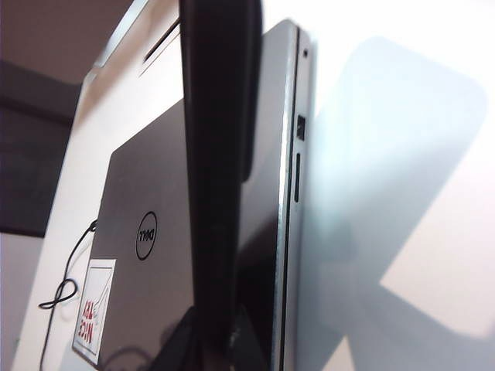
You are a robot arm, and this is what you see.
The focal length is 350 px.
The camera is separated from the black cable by 0.564 metres.
